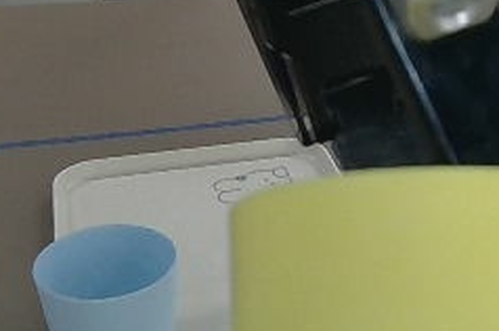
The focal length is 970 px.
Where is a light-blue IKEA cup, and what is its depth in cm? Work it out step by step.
Location: (91, 309)
Edges: (47, 321), (173, 306)
Size in pixels = sqrt((173 - 47)**2 + (321 - 306)**2) = 127 px
Physical size ~ 6.7 cm
Distance from the camera = focal length * physical size / size in pixels = 970 * 6.7 / 127 = 51.2 cm
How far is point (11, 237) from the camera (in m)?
0.711
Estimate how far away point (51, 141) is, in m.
0.856
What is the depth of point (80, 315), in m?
0.508
